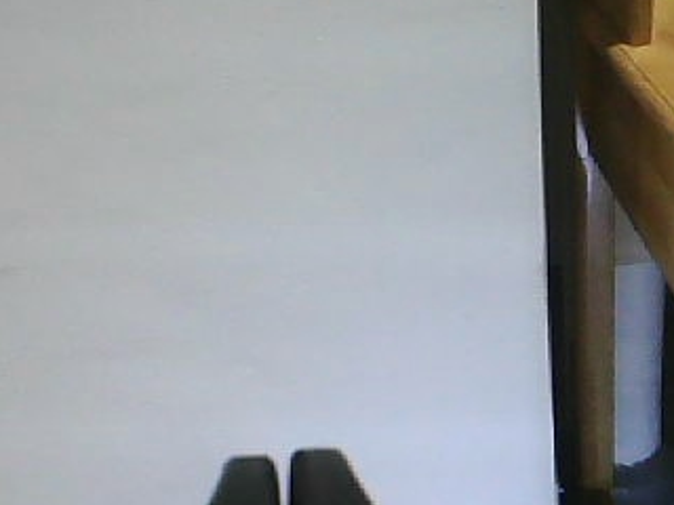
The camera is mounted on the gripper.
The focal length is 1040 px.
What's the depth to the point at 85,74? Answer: 75.8 centimeters.
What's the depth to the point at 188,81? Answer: 76.5 centimeters.
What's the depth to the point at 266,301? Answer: 86.3 centimeters.
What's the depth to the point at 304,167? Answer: 80.5 centimeters.
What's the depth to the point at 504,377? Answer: 91.7 centimeters.
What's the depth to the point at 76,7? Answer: 73.3 centimeters.
